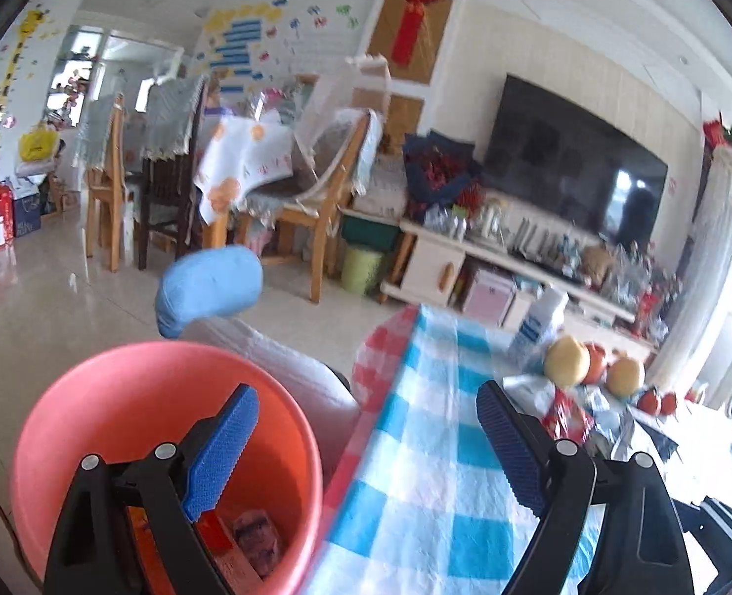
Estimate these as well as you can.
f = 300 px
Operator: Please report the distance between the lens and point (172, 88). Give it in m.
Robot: 0.820
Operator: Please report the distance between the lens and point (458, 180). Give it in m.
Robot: 1.346
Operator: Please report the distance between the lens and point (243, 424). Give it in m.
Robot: 0.097
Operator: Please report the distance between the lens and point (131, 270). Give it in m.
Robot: 1.226
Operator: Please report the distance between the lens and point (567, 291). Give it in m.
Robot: 1.351
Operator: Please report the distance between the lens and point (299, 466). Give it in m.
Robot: 0.175
